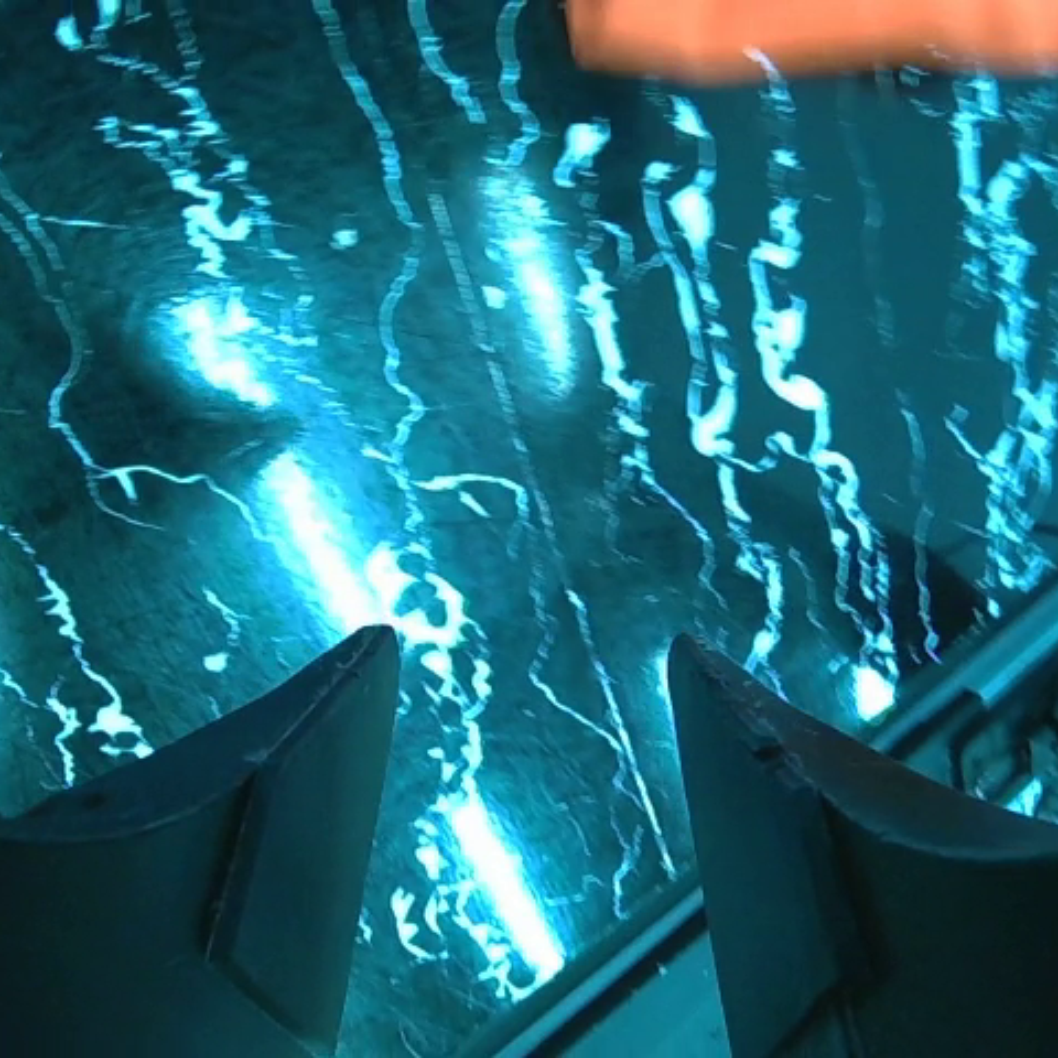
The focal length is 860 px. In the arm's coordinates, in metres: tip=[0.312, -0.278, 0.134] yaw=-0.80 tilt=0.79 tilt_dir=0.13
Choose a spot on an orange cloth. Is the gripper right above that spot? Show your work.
Orange cloth: at (668, 38)
Spot straight below the gripper: (319, 507)
Offset right in the picture ≈ 0.106 m
Offset up in the picture ≈ 0.135 m
Picture right, in the arm's axes = (cos(yaw), sin(yaw)) = (cos(-0.80), sin(-0.80)) = (0.697, -0.717)
Picture up, in the arm's axes = (-sin(yaw), cos(yaw)) = (0.717, 0.697)
Move = offset right × picture right + offset up × picture up = 0.106 × (0.697, -0.717) + 0.135 × (0.717, 0.697) = (0.171, 0.018) m
New position = tip + move = (0.312, -0.278) + (0.171, 0.018) = (0.483, -0.260) m
Distance to move = √(0.171² + 0.018²) = 0.172 m
Lined up (within 0.02 m)? 0.172 ≥ 0.02, so no
